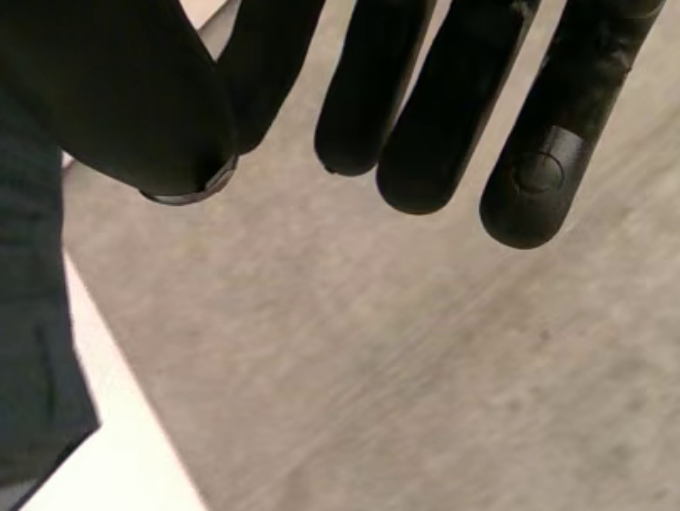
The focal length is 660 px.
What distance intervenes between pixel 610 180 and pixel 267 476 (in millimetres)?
502

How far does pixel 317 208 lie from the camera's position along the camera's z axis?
82.3 cm

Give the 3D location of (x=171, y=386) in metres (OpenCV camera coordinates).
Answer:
(-0.216, 0.167, 0.847)

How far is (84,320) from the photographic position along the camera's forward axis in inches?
34.26

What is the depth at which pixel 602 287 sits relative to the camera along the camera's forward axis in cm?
67.6

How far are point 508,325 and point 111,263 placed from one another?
1.825 feet

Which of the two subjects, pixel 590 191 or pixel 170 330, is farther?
pixel 170 330

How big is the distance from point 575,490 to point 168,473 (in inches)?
17.48

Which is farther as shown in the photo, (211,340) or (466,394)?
(211,340)

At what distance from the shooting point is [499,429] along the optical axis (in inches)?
26.92

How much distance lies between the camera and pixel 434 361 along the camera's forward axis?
725 millimetres

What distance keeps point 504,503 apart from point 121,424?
16.95 inches

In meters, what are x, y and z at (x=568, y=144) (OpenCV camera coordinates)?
(0.041, -0.020, 0.118)

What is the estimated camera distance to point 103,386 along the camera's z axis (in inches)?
31.27

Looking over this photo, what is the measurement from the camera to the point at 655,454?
24.65 inches

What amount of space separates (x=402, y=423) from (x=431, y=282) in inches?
6.15

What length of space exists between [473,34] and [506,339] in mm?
607

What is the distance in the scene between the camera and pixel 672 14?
70.9 centimetres

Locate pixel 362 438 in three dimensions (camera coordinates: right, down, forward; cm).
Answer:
(2.4, 20.0, 73.6)

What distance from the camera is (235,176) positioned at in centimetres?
88.2

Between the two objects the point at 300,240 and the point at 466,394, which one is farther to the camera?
the point at 300,240
